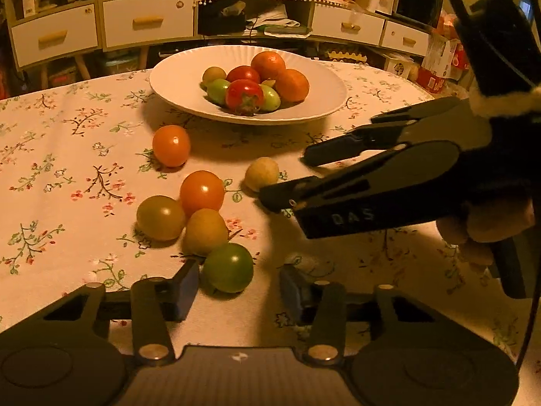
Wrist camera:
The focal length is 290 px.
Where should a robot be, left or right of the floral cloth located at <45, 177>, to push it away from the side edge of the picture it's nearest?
left
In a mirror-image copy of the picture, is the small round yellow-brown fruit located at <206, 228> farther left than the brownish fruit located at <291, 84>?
no
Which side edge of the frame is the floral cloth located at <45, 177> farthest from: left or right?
right
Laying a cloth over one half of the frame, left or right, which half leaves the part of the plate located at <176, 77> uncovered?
right
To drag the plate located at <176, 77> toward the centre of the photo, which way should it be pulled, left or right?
right
